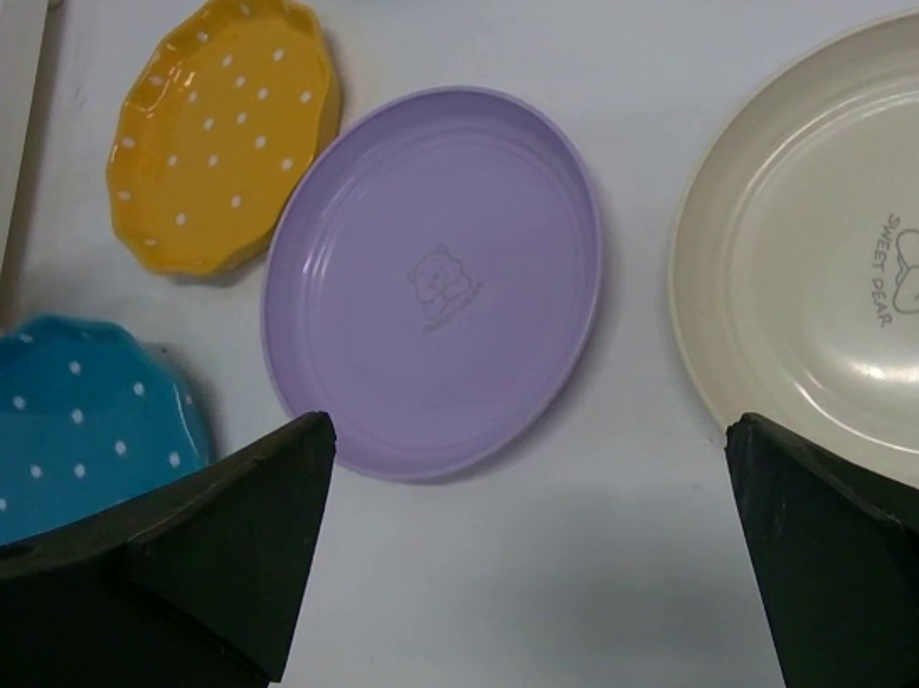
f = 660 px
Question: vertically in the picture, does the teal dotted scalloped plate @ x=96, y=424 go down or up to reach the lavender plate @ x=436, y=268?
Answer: up

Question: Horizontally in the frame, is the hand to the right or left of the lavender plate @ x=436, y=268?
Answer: right

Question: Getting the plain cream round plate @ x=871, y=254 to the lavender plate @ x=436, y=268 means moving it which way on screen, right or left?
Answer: left

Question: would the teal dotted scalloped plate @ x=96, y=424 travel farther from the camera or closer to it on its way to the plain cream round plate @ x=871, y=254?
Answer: closer

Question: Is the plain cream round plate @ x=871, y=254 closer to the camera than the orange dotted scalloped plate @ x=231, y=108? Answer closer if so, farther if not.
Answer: closer

